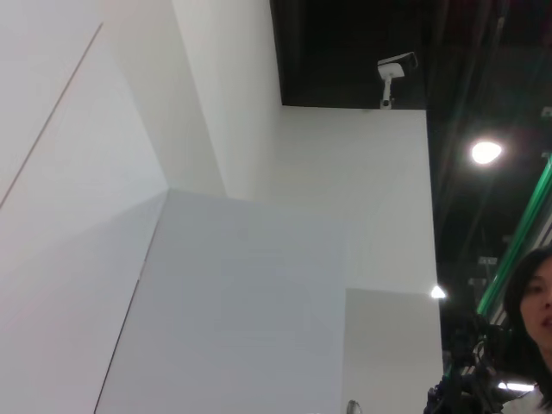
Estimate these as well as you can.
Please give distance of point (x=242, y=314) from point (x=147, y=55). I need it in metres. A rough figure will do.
0.53
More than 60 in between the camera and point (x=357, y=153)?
Yes
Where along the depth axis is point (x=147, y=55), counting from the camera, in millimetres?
1023
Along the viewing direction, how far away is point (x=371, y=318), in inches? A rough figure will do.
78
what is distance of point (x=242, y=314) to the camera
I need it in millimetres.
930
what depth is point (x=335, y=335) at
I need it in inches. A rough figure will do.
35
